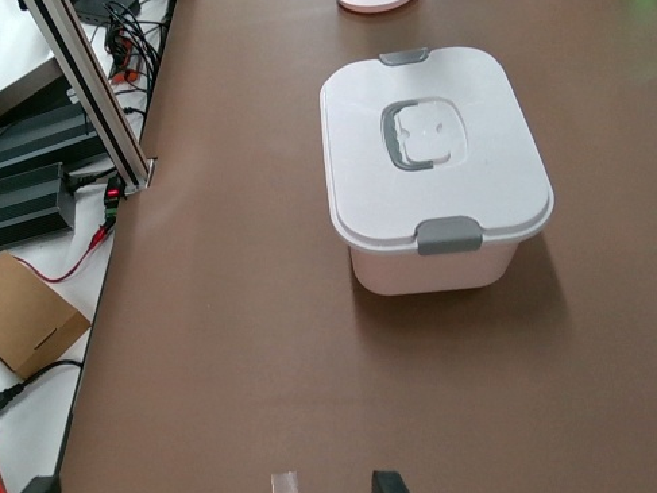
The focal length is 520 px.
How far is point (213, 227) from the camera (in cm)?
82.1
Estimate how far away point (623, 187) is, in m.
0.711
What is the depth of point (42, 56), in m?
1.223
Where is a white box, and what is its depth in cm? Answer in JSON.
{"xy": [439, 185], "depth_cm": 57.4}
